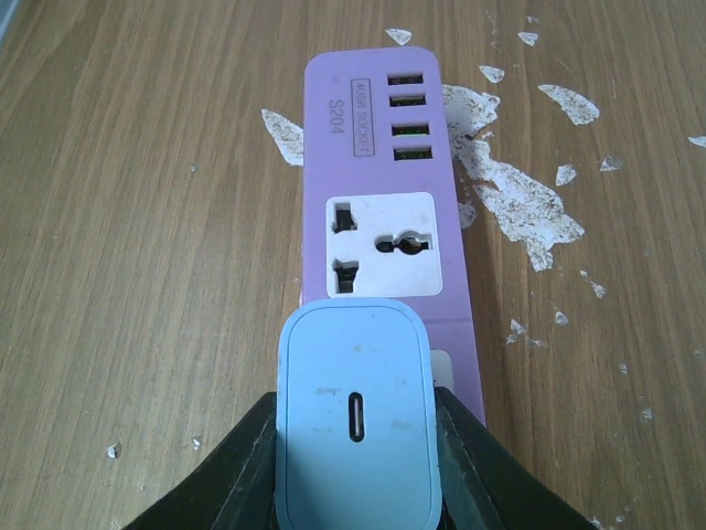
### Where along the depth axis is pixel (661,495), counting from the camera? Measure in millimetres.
130 mm

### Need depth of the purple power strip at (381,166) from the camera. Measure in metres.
0.14 m

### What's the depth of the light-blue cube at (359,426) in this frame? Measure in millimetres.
76 mm

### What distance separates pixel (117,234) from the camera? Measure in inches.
7 in

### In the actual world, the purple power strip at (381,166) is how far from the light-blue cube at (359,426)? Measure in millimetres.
88 mm

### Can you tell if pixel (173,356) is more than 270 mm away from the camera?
no

